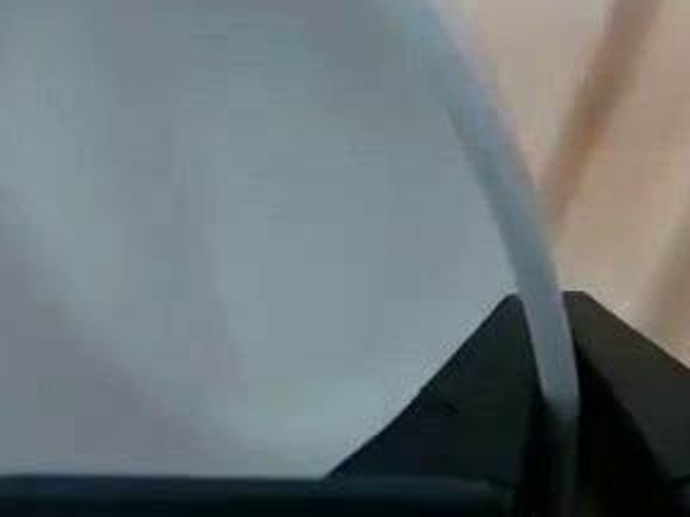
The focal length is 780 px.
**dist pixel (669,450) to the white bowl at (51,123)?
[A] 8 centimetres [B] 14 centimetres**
[B]

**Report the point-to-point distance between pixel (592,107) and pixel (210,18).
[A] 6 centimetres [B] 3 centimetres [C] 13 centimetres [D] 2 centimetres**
[C]

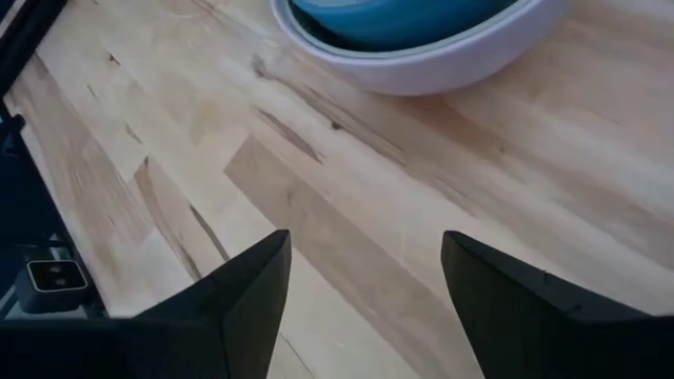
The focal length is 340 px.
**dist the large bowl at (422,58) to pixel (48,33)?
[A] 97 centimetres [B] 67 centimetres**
[B]

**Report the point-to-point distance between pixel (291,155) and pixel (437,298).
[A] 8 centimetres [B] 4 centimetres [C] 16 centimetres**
[C]

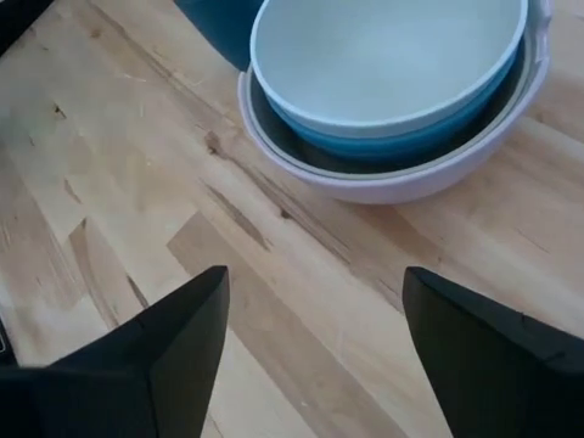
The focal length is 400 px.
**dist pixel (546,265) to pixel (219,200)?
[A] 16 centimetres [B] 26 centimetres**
[B]

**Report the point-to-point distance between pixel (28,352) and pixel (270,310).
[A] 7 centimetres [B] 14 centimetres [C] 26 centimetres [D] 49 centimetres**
[C]

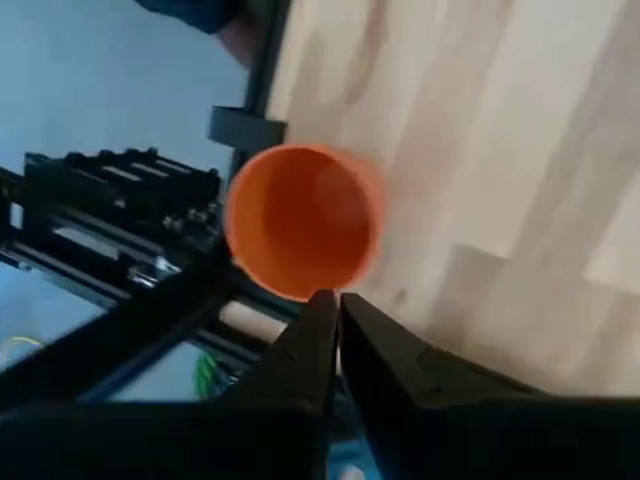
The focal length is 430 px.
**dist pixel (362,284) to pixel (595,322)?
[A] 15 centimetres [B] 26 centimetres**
[A]

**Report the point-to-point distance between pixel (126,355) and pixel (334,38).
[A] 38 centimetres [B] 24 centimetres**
[B]

